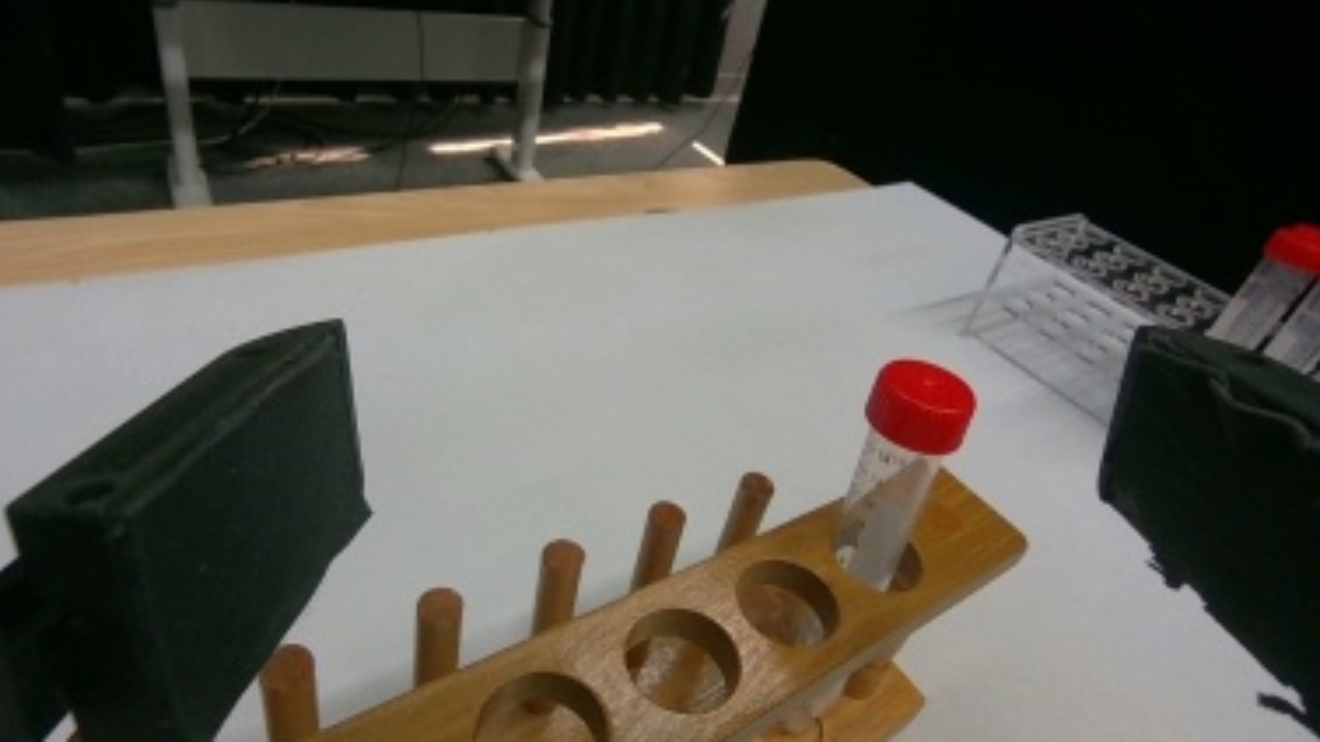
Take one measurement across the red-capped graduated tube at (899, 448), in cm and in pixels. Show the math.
Real size ≈ 5.2 cm
Endpoints: (841, 566), (940, 369)
Size in the image = √((940 − 841)² + (566 − 369)²) = 220 px
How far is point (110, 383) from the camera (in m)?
0.29
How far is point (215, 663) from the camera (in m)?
0.06
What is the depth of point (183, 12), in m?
1.40
